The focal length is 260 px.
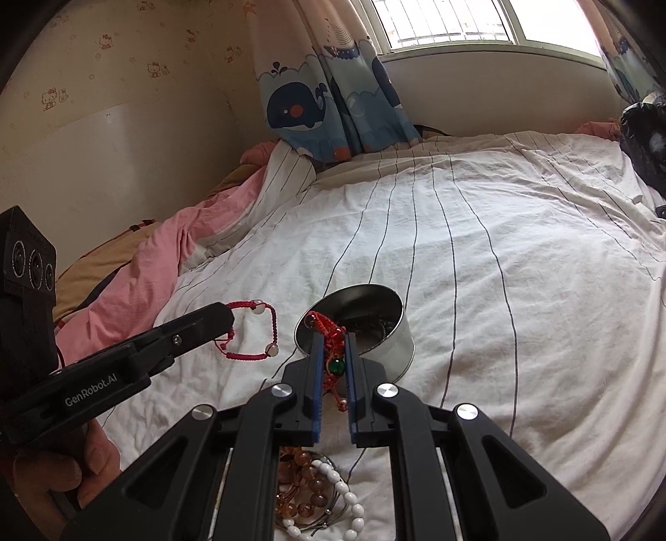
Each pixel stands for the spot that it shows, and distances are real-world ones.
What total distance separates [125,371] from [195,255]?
559mm

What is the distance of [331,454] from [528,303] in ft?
0.700

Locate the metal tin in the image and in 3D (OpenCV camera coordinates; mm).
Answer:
(376, 328), at (41, 47, 242)

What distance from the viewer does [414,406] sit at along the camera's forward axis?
69 mm

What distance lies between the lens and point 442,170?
1.927ft

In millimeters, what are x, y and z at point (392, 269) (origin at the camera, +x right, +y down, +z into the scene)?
(75, -13, 325)

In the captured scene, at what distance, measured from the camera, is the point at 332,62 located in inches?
26.26

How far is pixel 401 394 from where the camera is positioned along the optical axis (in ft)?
0.247

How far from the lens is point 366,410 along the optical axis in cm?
7.3

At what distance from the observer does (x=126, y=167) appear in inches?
24.61

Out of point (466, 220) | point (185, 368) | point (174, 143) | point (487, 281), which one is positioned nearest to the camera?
point (487, 281)

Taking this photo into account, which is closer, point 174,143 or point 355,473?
point 355,473

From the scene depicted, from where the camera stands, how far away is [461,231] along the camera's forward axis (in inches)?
13.71

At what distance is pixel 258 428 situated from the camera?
0.060 m

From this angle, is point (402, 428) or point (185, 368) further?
point (185, 368)

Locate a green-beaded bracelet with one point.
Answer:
(333, 357)

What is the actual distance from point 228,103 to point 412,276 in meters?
1.337

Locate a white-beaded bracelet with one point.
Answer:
(254, 333)

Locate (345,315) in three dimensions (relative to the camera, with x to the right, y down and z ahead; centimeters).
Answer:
(1.2, 3.7, 25.8)

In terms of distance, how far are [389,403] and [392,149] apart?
90.8 centimetres
